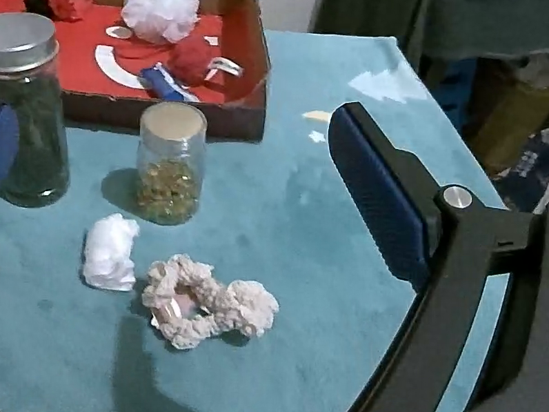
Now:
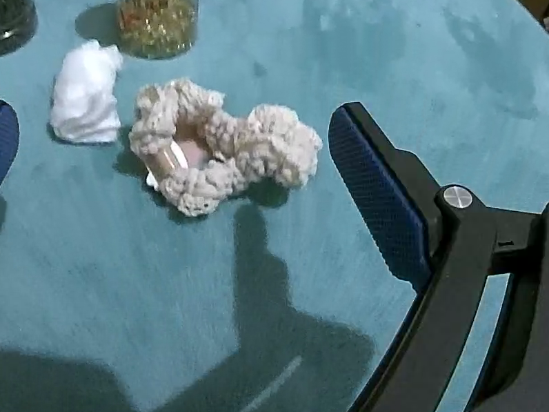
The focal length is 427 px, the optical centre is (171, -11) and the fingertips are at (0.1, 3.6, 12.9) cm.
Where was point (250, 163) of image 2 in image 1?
[224, 321]
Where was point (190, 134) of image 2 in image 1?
[186, 290]
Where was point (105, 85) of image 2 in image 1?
[126, 251]
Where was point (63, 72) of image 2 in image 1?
[93, 236]
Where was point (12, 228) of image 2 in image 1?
[54, 344]
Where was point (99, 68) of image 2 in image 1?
[122, 238]
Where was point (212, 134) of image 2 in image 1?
[200, 293]
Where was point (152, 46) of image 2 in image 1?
[162, 216]
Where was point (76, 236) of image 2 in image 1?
[100, 353]
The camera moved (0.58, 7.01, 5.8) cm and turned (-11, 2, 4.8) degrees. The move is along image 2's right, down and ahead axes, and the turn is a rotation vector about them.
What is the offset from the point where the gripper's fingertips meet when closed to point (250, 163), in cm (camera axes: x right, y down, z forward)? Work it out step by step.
In image 1: (224, 321)
Lens distortion: too large to triangulate
Depth: about 13.9 cm
Right of the camera: about 2.8 cm
Down from the camera: about 6.1 cm
Offset = (right, down, depth) - fingertips = (2.8, 6.1, 13.9) - (0.1, 3.6, 12.9) = (2.7, 2.5, 1.0) cm
Between the fingers? no
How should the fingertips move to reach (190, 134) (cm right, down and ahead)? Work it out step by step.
In image 1: (186, 290)
Lens distortion: too large to triangulate
Depth: about 17.3 cm
Right of the camera: about 0.8 cm
Down from the camera: about 6.1 cm
Offset = (right, down, depth) - fingertips = (0.8, 6.1, 17.3) - (0.1, 3.6, 12.9) = (0.7, 2.5, 4.4) cm
Between the fingers? no
